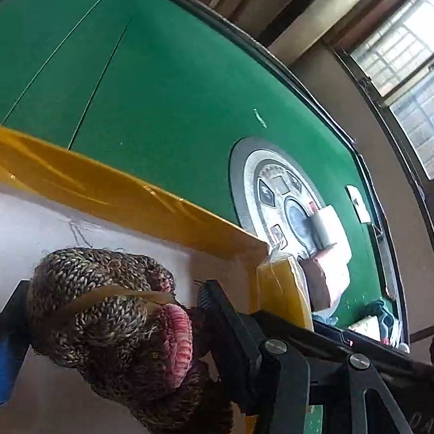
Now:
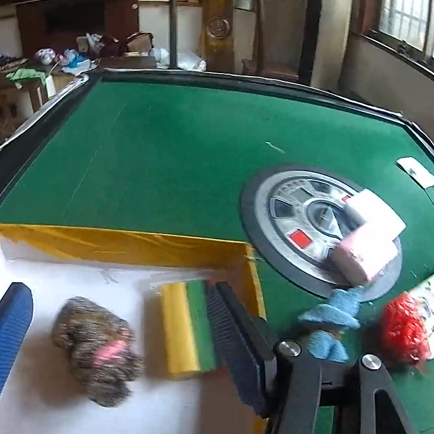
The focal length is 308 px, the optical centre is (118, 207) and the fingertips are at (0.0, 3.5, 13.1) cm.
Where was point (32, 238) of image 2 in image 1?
out of view
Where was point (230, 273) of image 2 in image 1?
[234, 268]
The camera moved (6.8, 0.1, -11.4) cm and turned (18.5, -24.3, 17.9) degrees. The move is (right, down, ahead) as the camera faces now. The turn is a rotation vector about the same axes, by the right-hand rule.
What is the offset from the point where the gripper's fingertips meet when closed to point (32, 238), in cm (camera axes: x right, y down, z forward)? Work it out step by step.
Match in image 1: out of view, so can't triangulate
Depth ≈ 26.2 cm
Right of the camera ≈ -7.5 cm
Down from the camera ≈ 2.7 cm
Offset = (right, down, depth) − fingertips = (-7.5, 2.7, 26.2) − (0.0, 3.5, 13.1) = (-7.5, -0.8, 13.1) cm
Between the fingers? no
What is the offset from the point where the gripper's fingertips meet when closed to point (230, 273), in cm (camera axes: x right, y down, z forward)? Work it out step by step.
Match in image 1: (234, 268)
Lens distortion: small
Without the rotation = (234, 268) rotated by (-18.5, 24.3, -17.9) degrees = (500, 339)
Parallax in x = 500 − 230 = 270 px
Pixels from centre = 500 − 118 = 382 px
Depth = (focal length × move right − pixels from centre × move ahead) / parallax = (308 × 6.8 − 382 × (-11.4)) / 270 = (2094.4 − (-4354.8)) / 270 = 6449.2 / 270 = 23.9 cm
Right of the camera ≈ 9.3 cm
Down from the camera ≈ 5.5 cm
Offset = (right, down, depth) − fingertips = (9.3, 5.5, 23.9) − (0.0, 3.5, 13.1) = (9.3, 2.0, 10.8) cm
Between the fingers? no
